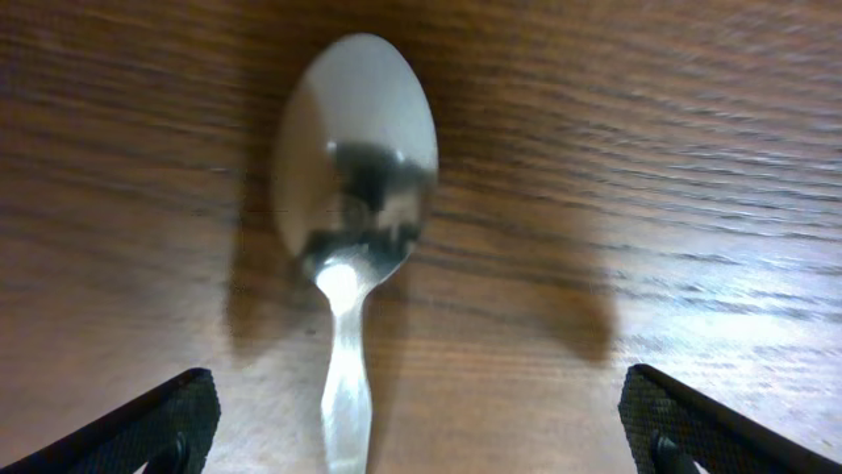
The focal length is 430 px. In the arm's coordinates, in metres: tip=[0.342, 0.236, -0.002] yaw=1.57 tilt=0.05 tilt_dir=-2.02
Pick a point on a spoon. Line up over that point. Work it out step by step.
Spoon: pixel (355, 150)
Going straight down, the gripper lands at: (420, 364)
Gap right in the picture ≈ -0.010 m
Gap up in the picture ≈ 0.054 m
Picture right, in the arm's axes = (cos(yaw), sin(yaw)) = (cos(1.57), sin(1.57)) = (0.001, 1.000)
Picture up, in the arm's axes = (-sin(yaw), cos(yaw)) = (-1.000, 0.001)
Move = gap right × picture right + gap up × picture up = -0.010 × (0.001, 1.000) + 0.054 × (-1.000, 0.001) = (-0.054, -0.010) m
New position = tip + move = (0.342, 0.236) + (-0.054, -0.010) = (0.288, 0.226) m
Length of the move = √((-0.054)² + (-0.010)²) = 0.055 m
Lined up before moving (within 0.02 m)? 0.055 ≥ 0.02, so no
